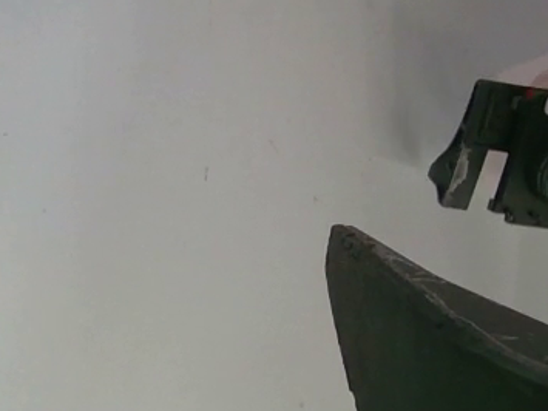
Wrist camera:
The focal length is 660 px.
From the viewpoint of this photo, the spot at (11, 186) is 16.0 inches away.
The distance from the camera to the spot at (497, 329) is 3.8 inches.
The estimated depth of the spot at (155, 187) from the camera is 18.4 inches.
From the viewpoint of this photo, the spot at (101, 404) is 17.2 inches away.
